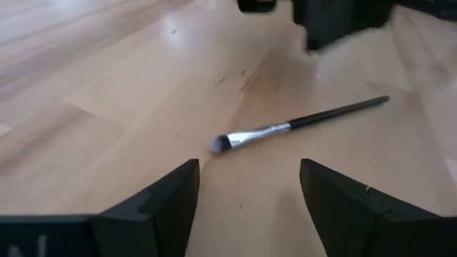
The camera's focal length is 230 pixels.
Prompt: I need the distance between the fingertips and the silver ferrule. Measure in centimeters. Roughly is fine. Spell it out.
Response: Three centimetres

